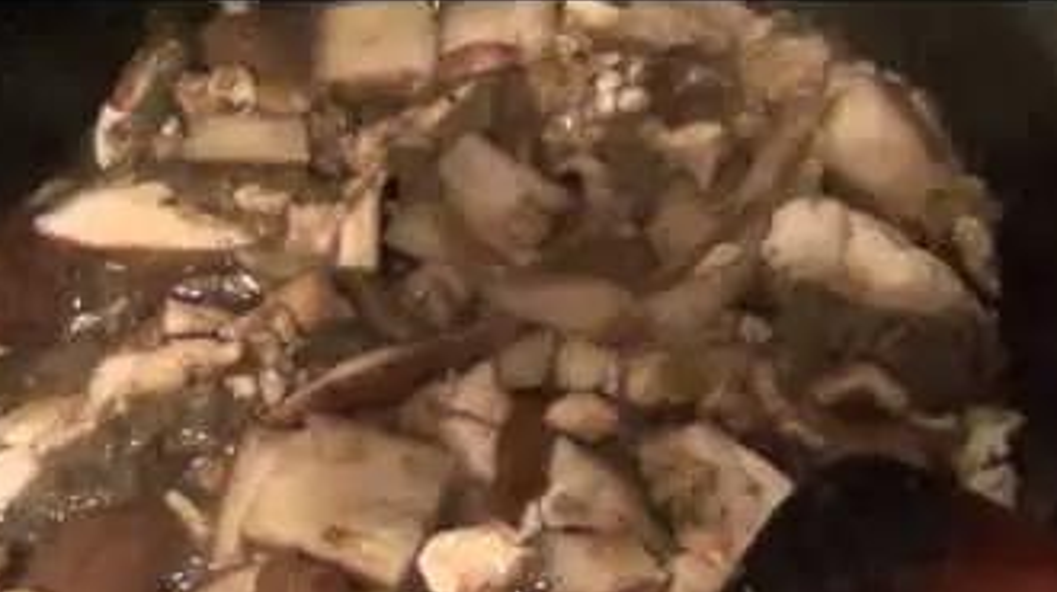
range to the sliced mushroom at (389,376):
69.3 cm.
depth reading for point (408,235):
72.6 cm.
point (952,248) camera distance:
70.4 cm.
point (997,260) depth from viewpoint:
70.3 cm.
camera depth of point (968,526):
63.5 cm.
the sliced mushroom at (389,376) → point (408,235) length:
4.4 cm.
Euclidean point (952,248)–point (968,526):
8.7 cm.
